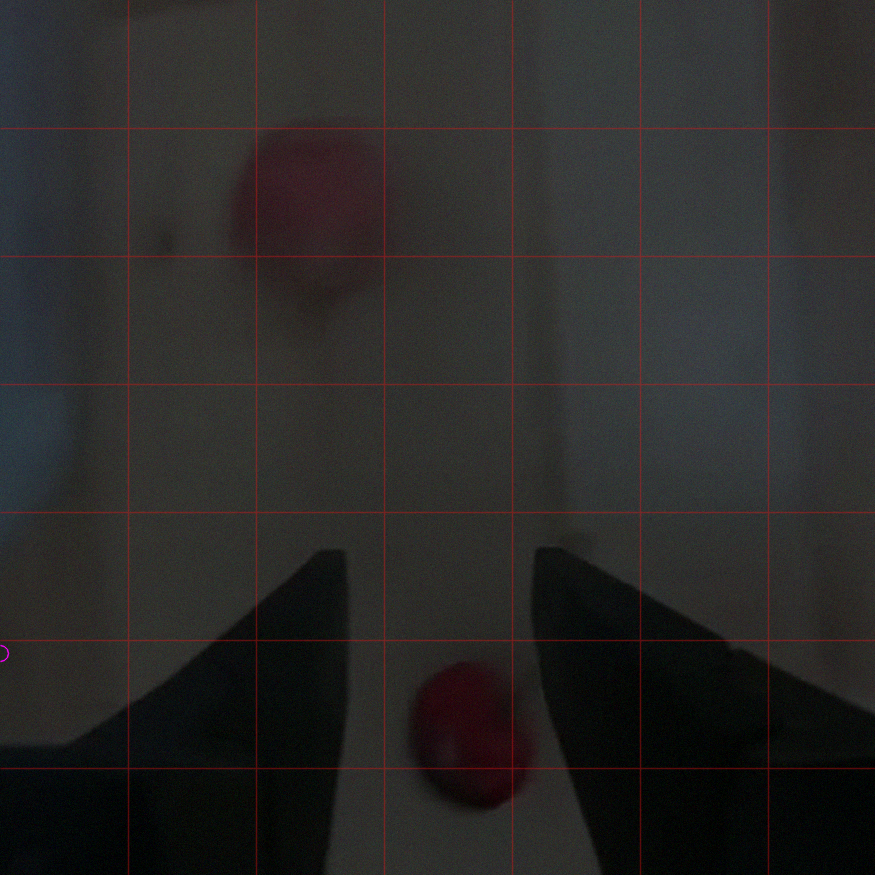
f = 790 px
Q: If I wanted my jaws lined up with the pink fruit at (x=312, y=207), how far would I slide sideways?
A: It comes to 0.02 metres left.
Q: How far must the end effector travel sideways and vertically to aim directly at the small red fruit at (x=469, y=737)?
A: Needs 0.01 metres right and 0.04 metres down to point at the small red fruit at (x=469, y=737).
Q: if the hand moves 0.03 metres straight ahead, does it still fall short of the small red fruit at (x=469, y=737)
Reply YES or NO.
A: NO.
